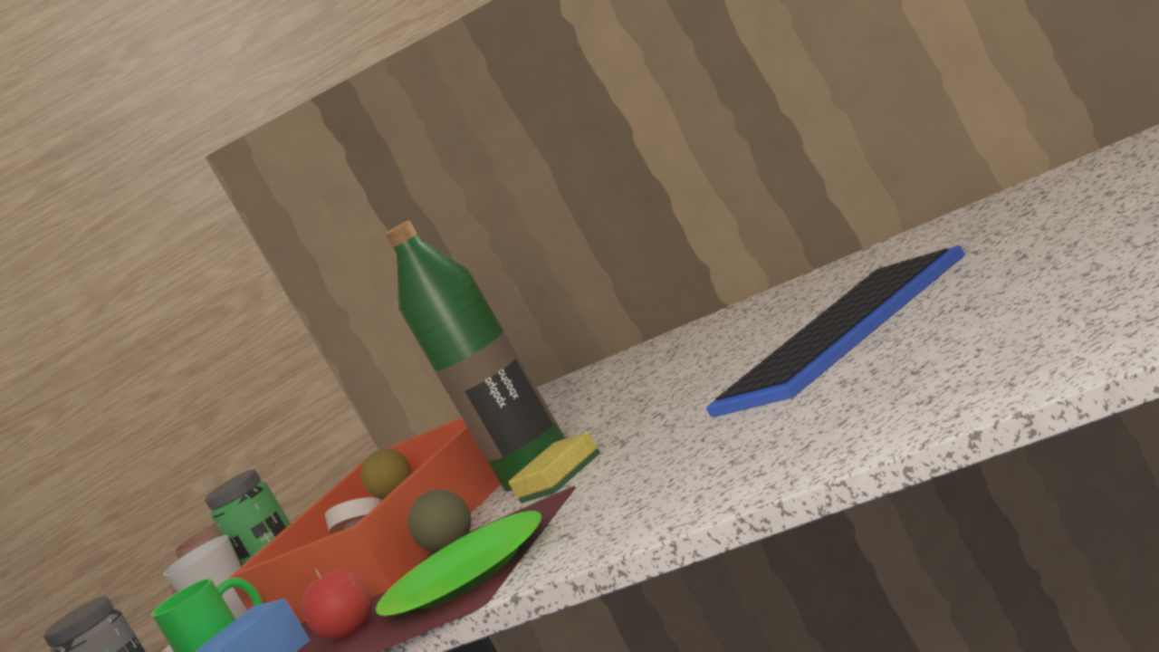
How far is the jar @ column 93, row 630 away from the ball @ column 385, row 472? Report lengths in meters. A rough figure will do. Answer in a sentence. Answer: My estimate is 0.4 meters.
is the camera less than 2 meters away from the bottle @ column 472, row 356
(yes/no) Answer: No
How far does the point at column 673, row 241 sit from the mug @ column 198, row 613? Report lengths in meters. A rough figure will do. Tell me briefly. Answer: Best guess: 0.8 meters.
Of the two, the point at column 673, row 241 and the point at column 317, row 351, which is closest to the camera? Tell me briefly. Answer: Should be the point at column 673, row 241.
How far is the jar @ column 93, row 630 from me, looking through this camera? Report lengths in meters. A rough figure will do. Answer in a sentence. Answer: I'd say 2.5 meters.
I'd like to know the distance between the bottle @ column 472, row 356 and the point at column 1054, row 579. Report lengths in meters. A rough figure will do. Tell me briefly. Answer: Close to 0.8 meters.
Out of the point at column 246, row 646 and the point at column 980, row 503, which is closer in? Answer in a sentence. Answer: The point at column 246, row 646 is nearer the lens.
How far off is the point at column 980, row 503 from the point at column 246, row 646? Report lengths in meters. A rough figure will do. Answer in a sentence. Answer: It comes to 1.0 meters.
